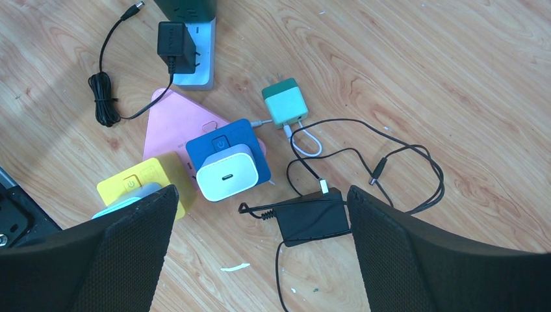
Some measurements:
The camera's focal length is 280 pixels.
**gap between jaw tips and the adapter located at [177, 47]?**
about 0.192 m

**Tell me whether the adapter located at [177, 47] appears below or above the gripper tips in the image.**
above

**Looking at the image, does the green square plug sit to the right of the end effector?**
yes

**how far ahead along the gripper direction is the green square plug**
about 0.165 m

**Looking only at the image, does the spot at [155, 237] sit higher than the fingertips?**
no

